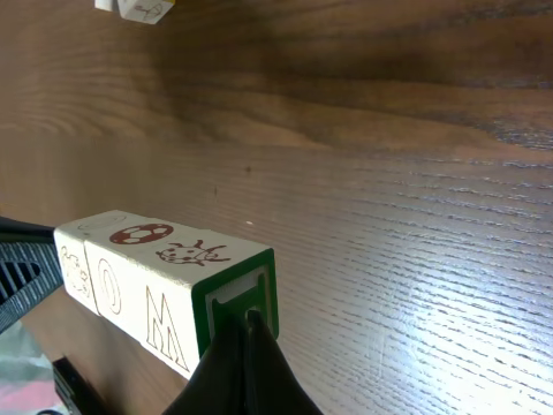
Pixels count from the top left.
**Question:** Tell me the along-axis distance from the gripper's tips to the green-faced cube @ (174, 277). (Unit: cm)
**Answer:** 0.7 cm

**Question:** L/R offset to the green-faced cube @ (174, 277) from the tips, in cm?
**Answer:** 1.5 cm to the left

